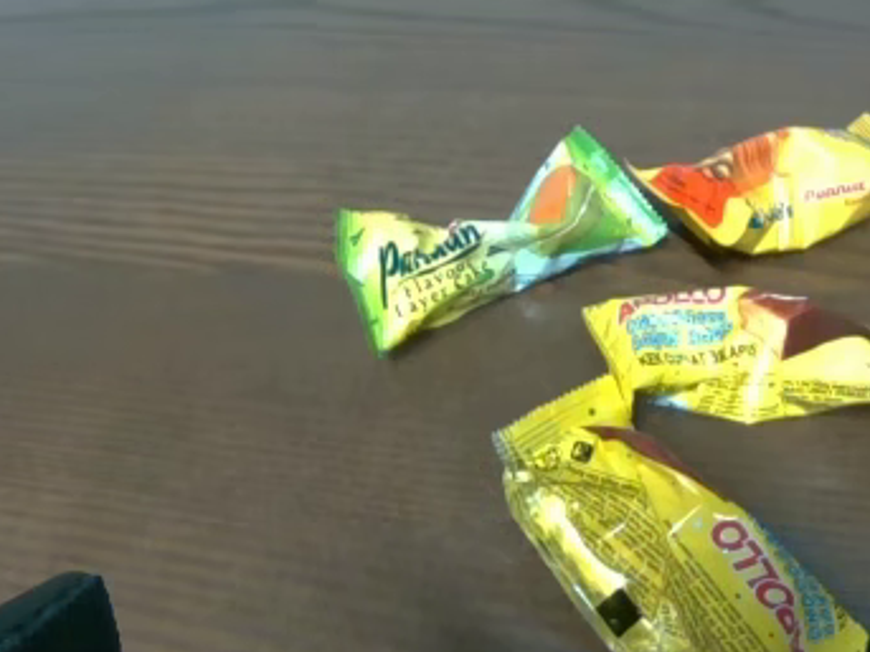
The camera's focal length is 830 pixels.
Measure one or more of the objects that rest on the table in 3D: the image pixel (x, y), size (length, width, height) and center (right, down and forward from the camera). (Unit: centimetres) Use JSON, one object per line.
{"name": "yellow candy wrapper", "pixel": [404, 275], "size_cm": [11.8, 4.5, 3.7], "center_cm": [2.4, -3.0, 31.2]}

